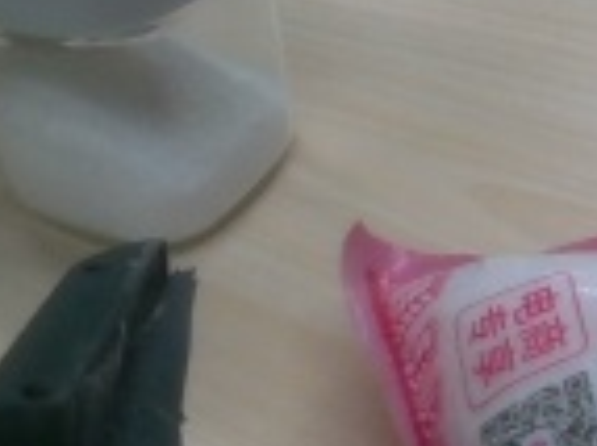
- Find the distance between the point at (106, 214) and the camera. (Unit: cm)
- approximately 24.0 centimeters
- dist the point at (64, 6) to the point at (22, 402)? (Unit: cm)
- approximately 14.4 centimeters
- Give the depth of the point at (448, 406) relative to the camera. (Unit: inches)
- approximately 6.4 inches
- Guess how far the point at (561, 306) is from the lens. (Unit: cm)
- approximately 15.7 centimeters
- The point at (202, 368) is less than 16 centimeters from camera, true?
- no
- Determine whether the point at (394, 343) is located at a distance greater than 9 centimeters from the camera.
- yes
